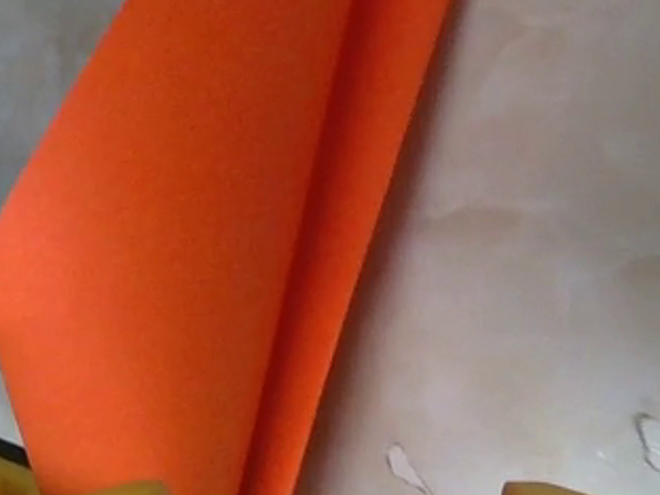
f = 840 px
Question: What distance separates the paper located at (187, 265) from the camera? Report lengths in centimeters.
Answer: 13.0 centimetres

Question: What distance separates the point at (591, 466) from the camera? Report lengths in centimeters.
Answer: 12.6 centimetres

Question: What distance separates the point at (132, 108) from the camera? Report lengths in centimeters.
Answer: 12.1 centimetres

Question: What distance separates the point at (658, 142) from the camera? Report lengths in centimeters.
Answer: 11.7 centimetres

